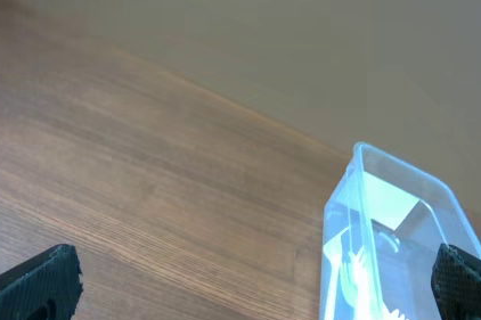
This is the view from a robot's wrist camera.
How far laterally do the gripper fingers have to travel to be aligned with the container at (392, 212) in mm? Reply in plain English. From here, 175 millimeters right.
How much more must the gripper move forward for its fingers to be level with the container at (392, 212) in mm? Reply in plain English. It's 317 millimeters.
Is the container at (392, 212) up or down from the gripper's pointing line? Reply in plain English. You'd move down.
